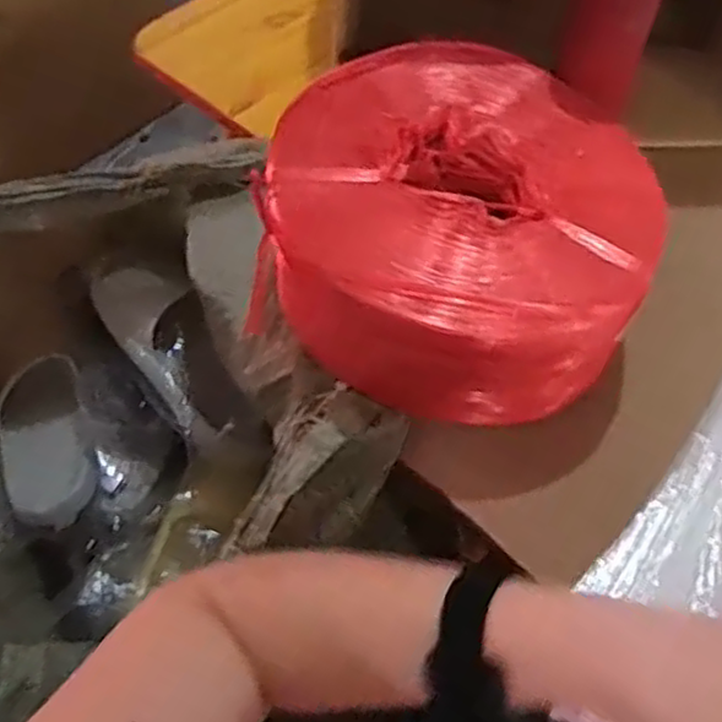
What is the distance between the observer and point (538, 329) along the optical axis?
1.703 ft

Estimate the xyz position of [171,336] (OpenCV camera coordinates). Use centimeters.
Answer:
(-19.2, -2.5, 81.2)

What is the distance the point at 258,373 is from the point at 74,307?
0.531 metres

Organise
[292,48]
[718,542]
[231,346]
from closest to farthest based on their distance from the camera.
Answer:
[718,542] < [231,346] < [292,48]

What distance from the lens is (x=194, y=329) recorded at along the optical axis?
0.819m

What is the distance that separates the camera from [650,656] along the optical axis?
33.2 cm

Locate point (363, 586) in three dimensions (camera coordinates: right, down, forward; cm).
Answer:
(0.1, 11.0, 39.5)

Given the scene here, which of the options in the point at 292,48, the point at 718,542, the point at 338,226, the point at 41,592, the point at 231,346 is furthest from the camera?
the point at 292,48

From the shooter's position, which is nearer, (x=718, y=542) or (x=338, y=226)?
(x=718, y=542)

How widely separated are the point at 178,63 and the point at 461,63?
1.159 feet

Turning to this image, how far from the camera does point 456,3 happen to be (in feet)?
3.090

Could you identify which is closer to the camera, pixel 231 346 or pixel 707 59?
pixel 231 346

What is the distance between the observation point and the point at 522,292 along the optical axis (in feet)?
1.695

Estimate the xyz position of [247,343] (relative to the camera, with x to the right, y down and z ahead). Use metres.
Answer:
(-0.091, -0.014, 0.643)

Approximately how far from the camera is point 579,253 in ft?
1.771

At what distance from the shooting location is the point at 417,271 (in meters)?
0.551

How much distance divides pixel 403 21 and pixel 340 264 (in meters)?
0.519

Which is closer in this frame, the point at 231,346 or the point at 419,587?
the point at 419,587

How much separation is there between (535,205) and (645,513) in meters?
0.222

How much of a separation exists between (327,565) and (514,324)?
0.678 feet

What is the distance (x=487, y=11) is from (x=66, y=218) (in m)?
0.546

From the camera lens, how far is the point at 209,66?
2.783 ft

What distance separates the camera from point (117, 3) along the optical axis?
1628 mm
